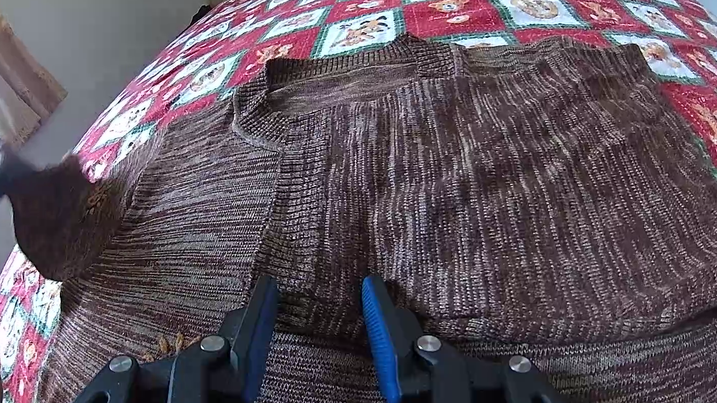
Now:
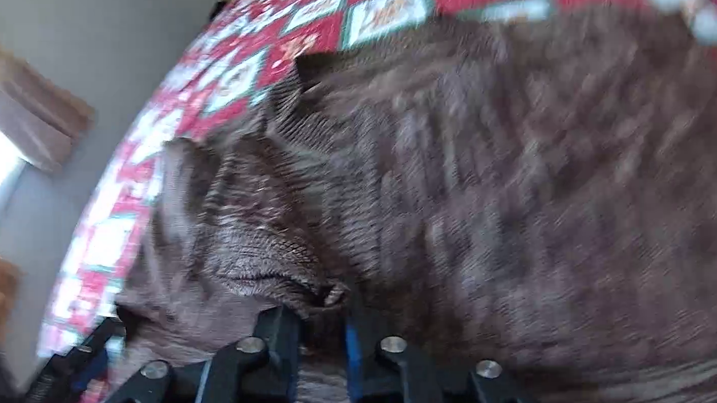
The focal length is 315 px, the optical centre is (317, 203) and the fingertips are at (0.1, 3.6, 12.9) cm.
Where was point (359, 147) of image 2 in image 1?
[312, 141]
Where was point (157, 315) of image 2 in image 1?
[98, 285]
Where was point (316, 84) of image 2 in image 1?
[282, 87]
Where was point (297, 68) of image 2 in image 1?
[266, 72]
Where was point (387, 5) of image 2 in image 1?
[361, 27]
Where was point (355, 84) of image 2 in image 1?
[318, 90]
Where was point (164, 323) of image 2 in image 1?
[108, 293]
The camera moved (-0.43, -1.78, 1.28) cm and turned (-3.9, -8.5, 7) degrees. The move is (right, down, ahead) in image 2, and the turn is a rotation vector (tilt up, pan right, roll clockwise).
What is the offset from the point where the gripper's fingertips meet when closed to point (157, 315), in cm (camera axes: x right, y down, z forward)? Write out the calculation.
Match in image 1: (98, 285)
Lens distortion: large, but it has little effect on this depth
Without the rotation = (98, 285) rotated by (3.9, 8.5, -7) degrees = (173, 278)
Parallax in y = 278 - 315 = -37 px
Pixels from centre = 278 - 203 = 75 px
Depth = (focal length * move down - pixels from centre * move ahead) / parallax = (315 * (-1.78) - 75 * 1.28) / (-37) = (-560.7 - 96) / (-37) = -656.7 / (-37) = 17.7 cm
Right of the camera ~ -10.4 cm
Down from the camera ~ 7.4 cm
Offset = (right, down, depth) - fingertips = (-10.4, 7.4, 17.7) - (0.1, 3.6, 12.9) = (-10.5, 3.8, 4.8) cm
Between the fingers? no
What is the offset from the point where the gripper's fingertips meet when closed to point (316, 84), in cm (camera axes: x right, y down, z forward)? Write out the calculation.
Match in image 1: (282, 87)
Lens distortion: small
Without the rotation = (282, 87) rotated by (3.9, 8.5, -7) degrees = (313, 66)
Parallax in y = 66 - 84 = -18 px
Pixels from centre = 66 - 203 = -137 px
Depth = (focal length * move down - pixels from centre * move ahead) / parallax = (315 * (-1.78) - (-137) * 1.28) / (-18) = (-560.7 - (-175.36)) / (-18) = -385.34 / (-18) = 21.4 cm
Right of the camera ~ -0.1 cm
Down from the camera ~ -8.5 cm
Offset = (right, down, depth) - fingertips = (-0.1, -8.5, 21.4) - (0.1, 3.6, 12.9) = (-0.2, -12.1, 8.5) cm
Between the fingers? no
